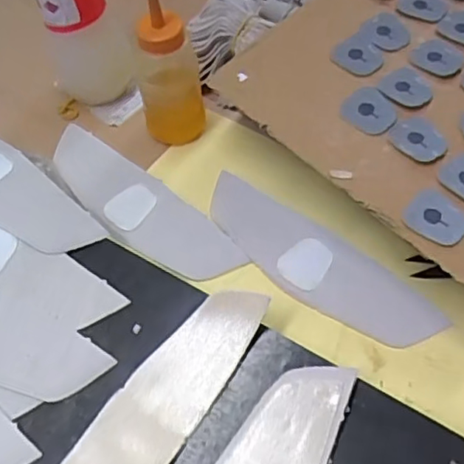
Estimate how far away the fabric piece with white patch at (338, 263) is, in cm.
43.0
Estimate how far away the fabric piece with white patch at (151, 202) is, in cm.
46.7
